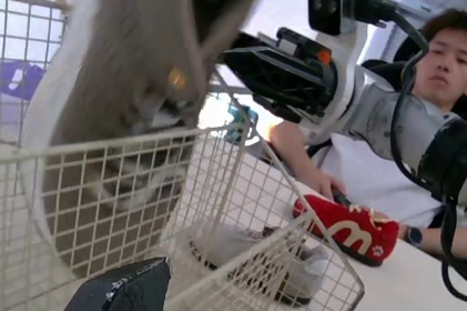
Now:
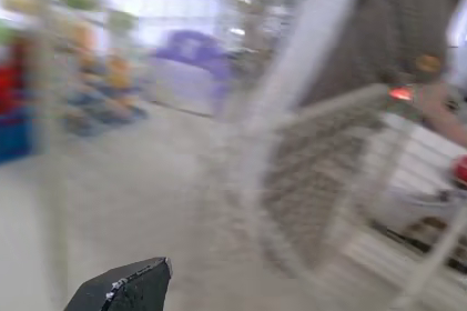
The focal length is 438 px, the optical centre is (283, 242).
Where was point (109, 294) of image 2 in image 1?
on the gripper
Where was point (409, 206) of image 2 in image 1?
[236, 241]
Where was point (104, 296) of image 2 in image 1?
on the gripper
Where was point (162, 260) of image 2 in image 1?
on the gripper
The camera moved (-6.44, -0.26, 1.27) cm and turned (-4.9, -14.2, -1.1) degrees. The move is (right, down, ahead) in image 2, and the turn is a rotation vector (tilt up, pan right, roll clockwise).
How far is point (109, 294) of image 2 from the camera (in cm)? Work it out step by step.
In image 1: it moves with the camera, so can't triangulate
Depth ≈ 7.1 cm
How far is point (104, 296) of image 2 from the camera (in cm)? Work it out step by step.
In image 1: it moves with the camera, so can't triangulate
Depth ≈ 7.1 cm
